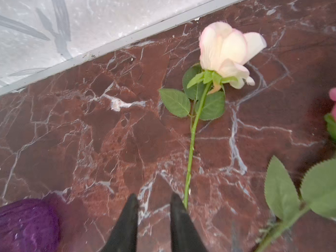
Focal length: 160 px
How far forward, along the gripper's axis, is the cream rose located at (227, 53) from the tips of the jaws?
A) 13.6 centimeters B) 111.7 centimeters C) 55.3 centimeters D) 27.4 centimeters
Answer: A
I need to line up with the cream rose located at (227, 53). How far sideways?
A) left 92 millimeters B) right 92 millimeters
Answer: B
